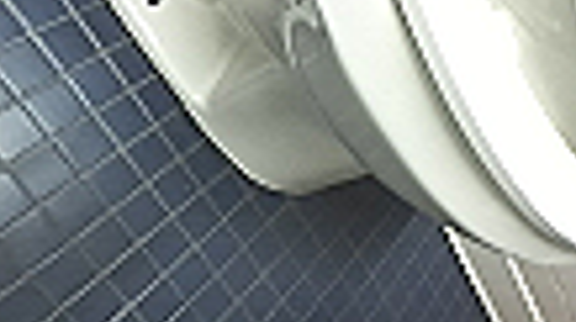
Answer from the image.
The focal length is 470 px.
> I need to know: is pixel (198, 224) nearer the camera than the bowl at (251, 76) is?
nope
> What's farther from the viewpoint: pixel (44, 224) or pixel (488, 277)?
Pixel (488, 277) lies farther out.
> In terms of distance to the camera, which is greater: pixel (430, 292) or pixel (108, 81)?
Farther: pixel (430, 292)
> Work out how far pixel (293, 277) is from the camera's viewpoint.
It's about 70.7 cm away.
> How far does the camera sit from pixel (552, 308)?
About 82.9 cm from the camera.
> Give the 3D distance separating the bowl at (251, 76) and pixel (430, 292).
Around 57.6 cm, point to point.
